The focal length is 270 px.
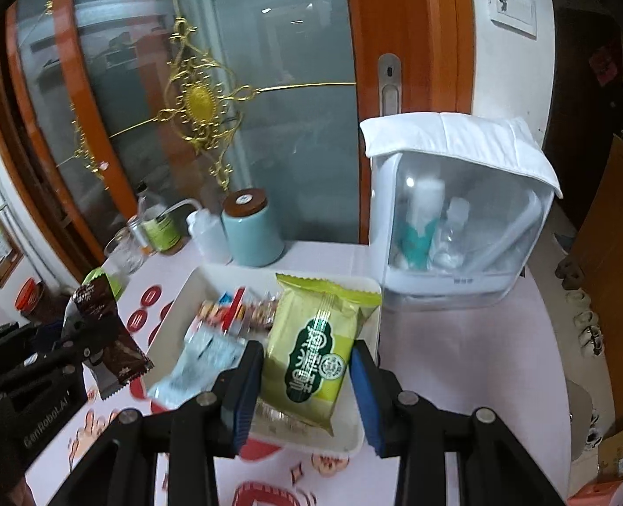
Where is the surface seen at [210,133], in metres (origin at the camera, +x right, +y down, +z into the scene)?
(-0.203, -0.248, 0.482)

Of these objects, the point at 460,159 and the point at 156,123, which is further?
the point at 156,123

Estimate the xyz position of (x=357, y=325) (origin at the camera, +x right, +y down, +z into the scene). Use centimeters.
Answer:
(2.0, 3.1, 11.1)

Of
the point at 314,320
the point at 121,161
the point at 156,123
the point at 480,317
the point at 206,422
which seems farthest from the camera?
the point at 121,161

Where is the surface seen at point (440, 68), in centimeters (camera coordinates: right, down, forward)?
(19.4, -28.4, 30.1)

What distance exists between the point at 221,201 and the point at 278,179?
0.159 metres

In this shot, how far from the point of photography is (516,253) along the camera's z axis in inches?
12.44

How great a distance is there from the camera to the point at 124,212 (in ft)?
2.136

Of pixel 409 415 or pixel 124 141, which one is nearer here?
pixel 409 415

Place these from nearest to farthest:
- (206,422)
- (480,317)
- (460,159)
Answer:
(206,422) < (460,159) < (480,317)

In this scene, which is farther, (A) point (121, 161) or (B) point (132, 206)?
(B) point (132, 206)

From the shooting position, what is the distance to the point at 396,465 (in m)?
0.254

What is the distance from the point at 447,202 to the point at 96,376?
0.403 m

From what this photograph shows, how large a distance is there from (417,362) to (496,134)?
1.113 feet

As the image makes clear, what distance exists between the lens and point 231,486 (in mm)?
246

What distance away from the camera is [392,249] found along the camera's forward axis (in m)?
0.341

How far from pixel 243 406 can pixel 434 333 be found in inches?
15.70

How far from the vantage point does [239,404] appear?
0.235 feet

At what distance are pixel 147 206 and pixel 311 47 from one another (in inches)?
19.04

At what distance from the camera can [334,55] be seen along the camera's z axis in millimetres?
354

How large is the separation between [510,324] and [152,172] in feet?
2.808

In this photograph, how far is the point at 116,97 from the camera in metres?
0.426

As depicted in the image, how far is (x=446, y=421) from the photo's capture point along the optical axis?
0.207 ft
